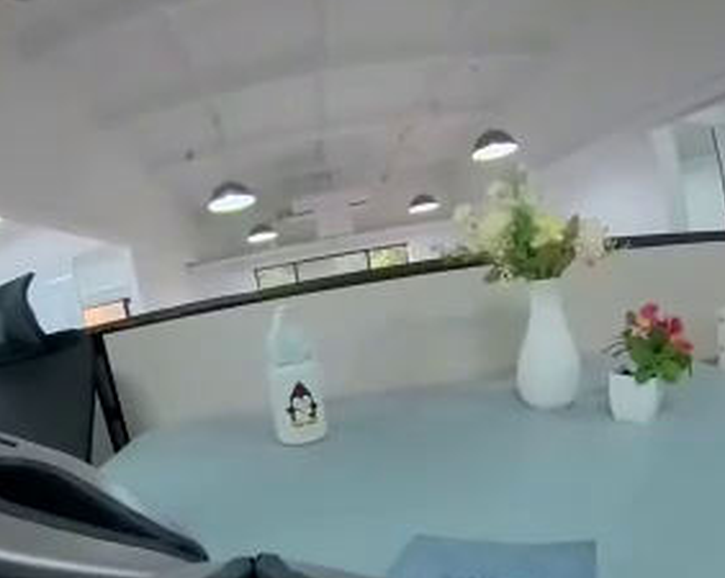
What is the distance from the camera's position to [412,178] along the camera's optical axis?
6257 mm

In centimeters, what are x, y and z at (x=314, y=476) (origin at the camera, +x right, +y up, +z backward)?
(-5.3, -23.5, -45.1)

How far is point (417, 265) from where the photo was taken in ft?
2.76

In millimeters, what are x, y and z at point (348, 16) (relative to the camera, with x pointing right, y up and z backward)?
(-18, 2561, -3447)

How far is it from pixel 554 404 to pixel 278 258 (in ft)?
18.29

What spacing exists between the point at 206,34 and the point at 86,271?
11.000 ft

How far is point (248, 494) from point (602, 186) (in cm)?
504.7

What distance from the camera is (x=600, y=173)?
4296mm

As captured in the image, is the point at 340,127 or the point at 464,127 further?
the point at 464,127

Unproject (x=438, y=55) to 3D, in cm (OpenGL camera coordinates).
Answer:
(90.3, 255.1, -418.0)

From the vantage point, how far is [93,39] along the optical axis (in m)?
2.65

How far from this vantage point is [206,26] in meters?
3.06

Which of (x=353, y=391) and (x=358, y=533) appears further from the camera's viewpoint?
(x=353, y=391)

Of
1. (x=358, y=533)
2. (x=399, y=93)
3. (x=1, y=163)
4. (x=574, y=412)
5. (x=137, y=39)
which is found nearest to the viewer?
(x=358, y=533)

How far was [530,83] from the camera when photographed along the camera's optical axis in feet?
15.87

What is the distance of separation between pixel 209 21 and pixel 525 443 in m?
3.90

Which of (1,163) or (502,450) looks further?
(1,163)

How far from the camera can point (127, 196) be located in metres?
4.25

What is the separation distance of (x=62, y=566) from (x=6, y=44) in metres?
4.02

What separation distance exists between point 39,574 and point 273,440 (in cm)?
55.7

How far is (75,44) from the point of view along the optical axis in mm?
2600

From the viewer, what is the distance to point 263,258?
582.5cm

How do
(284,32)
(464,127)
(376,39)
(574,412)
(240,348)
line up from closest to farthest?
(574,412), (240,348), (284,32), (376,39), (464,127)
